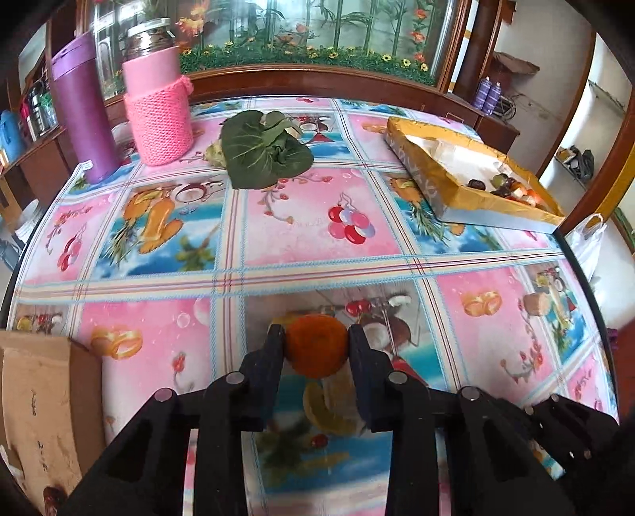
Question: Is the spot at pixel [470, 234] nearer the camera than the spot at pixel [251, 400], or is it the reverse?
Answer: The spot at pixel [251, 400].

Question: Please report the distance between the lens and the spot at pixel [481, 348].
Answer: Around 5.9 inches.

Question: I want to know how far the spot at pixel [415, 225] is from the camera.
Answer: Around 8.5 inches.

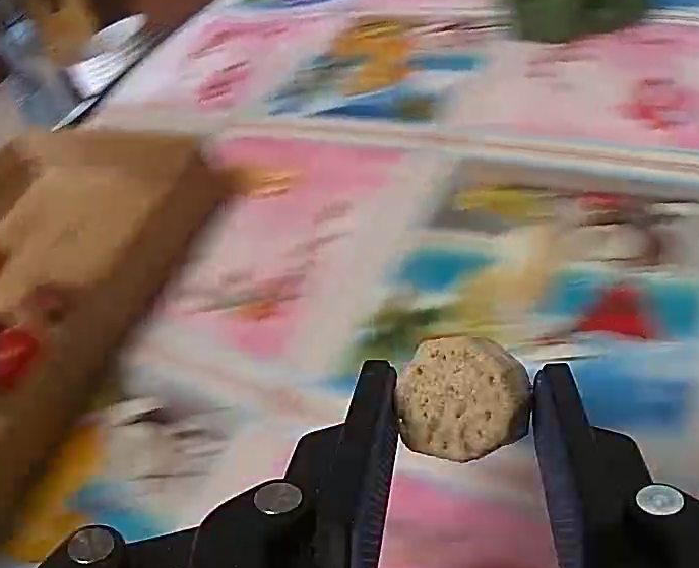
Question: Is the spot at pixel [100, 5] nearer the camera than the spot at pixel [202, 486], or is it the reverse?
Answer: The spot at pixel [202, 486].

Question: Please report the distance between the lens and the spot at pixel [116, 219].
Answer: Around 13.3 inches.

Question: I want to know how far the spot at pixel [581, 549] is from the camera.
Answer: Around 2.7 inches.

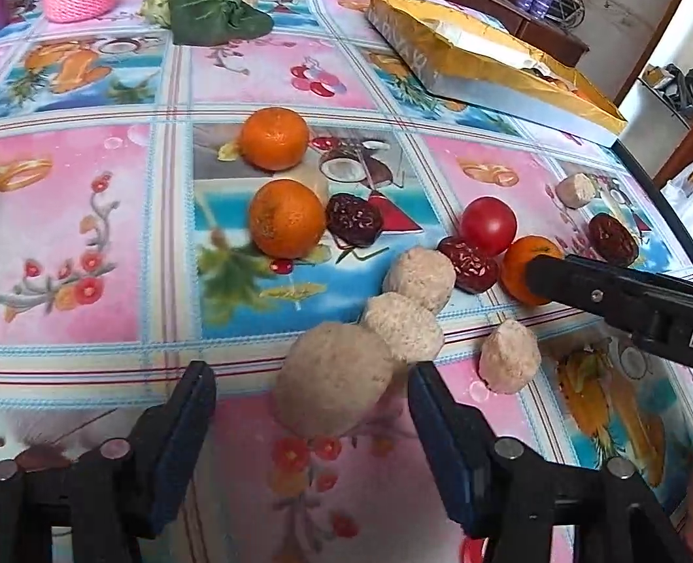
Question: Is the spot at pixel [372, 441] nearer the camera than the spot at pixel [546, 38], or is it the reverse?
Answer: The spot at pixel [372, 441].

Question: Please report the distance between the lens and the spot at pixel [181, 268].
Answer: Around 5.8 inches.

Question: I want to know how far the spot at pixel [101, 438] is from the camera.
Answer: Around 4.0 inches.

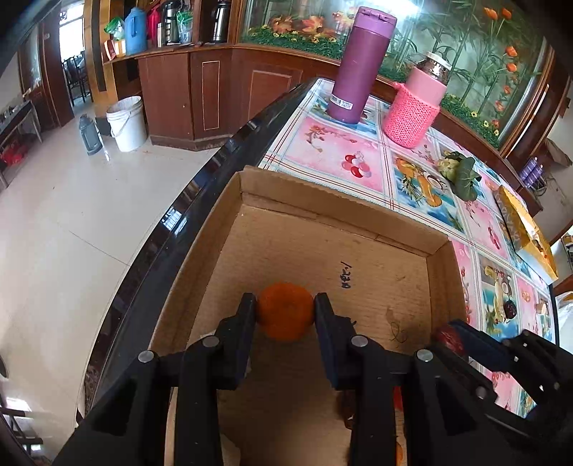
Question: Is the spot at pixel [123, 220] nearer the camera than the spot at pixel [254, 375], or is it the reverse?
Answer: The spot at pixel [254, 375].

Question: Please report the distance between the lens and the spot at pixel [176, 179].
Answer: Around 46.6 inches.

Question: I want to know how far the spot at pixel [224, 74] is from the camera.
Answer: Around 38.1 inches.

